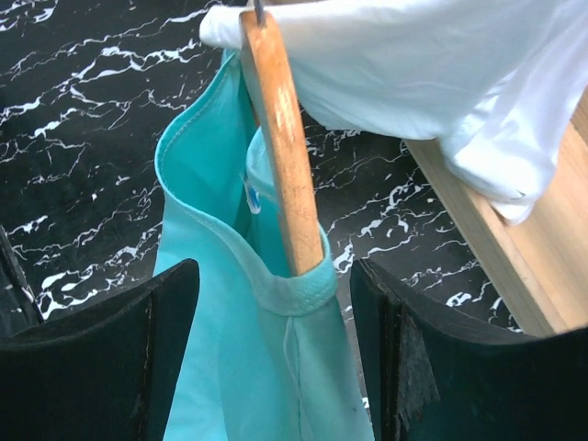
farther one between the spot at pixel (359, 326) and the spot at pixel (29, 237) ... spot at pixel (29, 237)
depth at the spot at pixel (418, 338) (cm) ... 7.6
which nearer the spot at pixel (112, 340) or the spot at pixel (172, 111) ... spot at pixel (112, 340)
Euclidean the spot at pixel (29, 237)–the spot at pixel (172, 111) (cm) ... 20.7
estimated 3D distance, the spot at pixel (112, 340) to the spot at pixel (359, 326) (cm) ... 8.5
